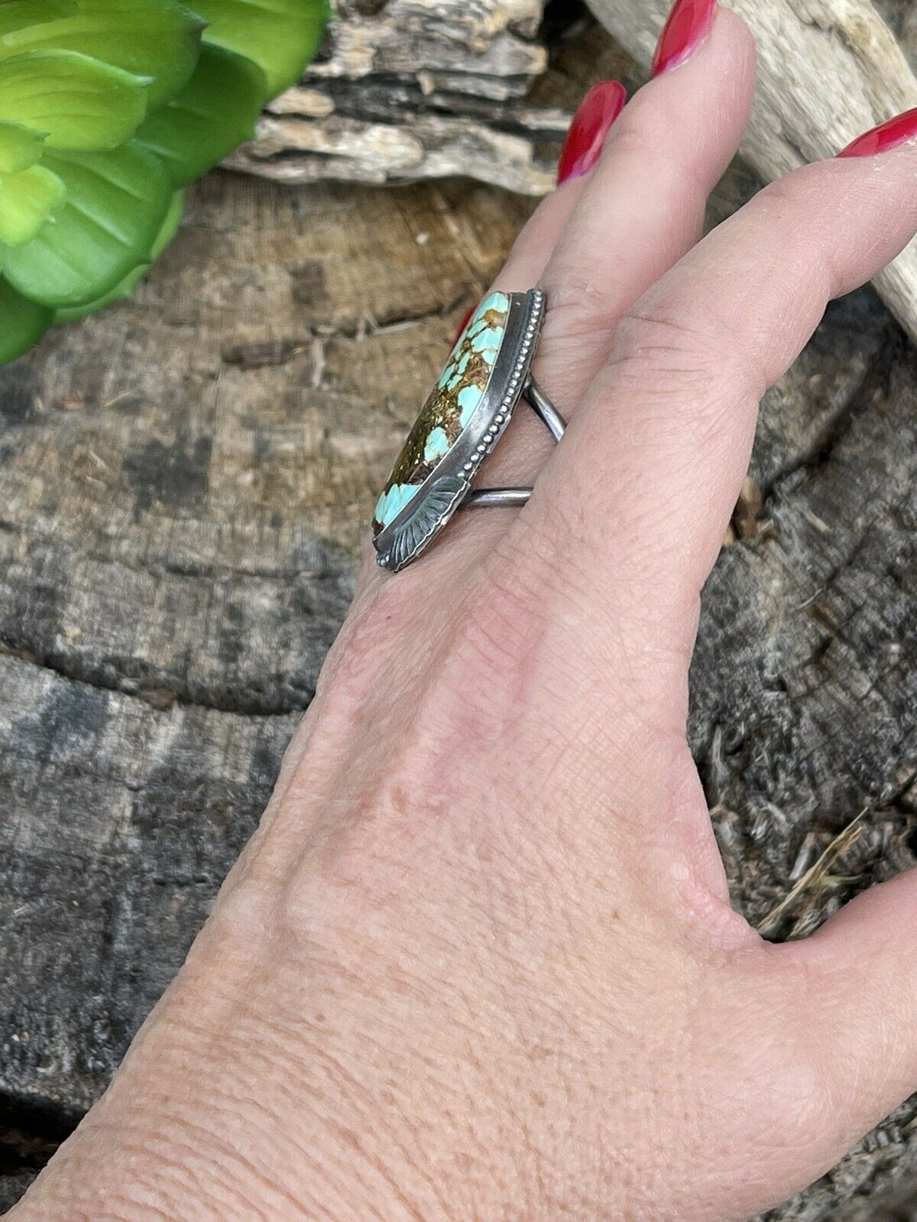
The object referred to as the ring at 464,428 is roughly 3.7cm long.
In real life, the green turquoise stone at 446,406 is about 3.1cm long.
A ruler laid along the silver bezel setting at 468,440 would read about 3.6cm.
